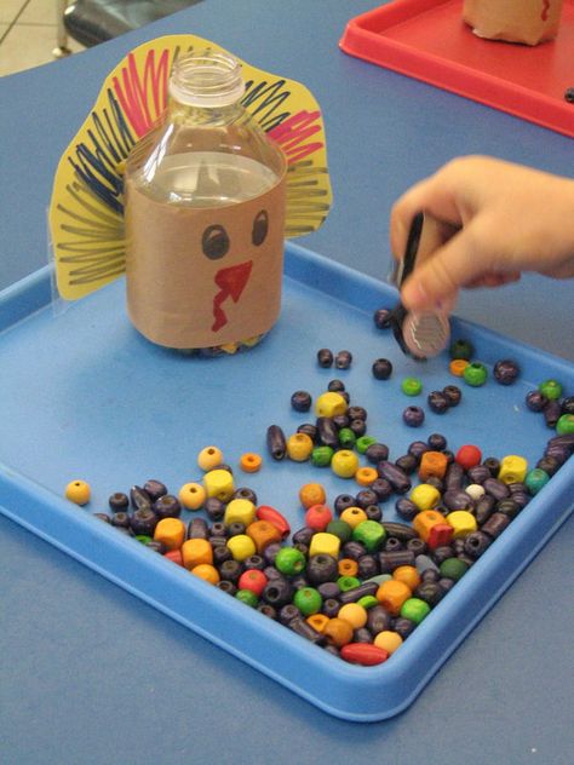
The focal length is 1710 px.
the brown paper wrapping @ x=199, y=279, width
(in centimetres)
7.4 cm
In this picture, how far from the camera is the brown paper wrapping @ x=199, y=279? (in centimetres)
78.5 cm
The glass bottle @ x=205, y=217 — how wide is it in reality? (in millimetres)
73 mm
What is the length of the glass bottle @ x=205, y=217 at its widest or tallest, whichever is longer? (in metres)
0.136 m
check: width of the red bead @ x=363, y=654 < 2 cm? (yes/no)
yes
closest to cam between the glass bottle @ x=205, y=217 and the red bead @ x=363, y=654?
the red bead
